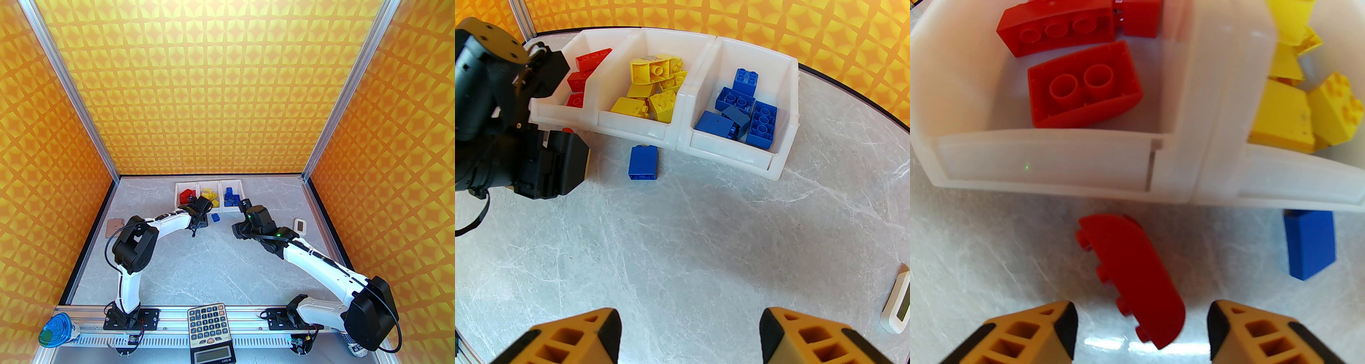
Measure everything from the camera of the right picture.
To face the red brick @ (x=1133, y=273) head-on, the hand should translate 0.2 inches right and 0.7 inches up.
